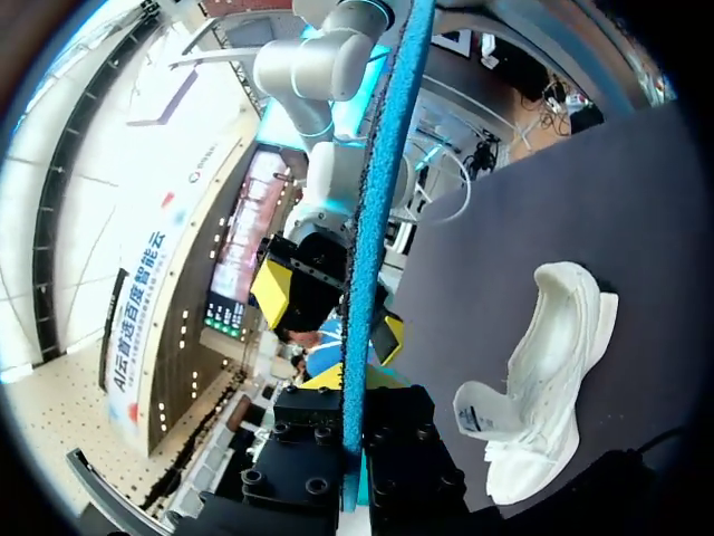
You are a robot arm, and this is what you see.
Input: Let me know the depth of pixel column 475, row 149.
Output: Looks like 2078 millimeters.
Input: Please report how much more distance separates the camera from pixel column 355, row 174 than from pixel column 362, row 374.
Output: 269 millimeters farther.
Input: Quick one: depth of pixel column 442, row 240?
Output: Estimated at 721 millimeters.
Input: Between pixel column 362, row 374 and pixel column 541, row 314, how far is it?
Output: They're about 241 millimeters apart.
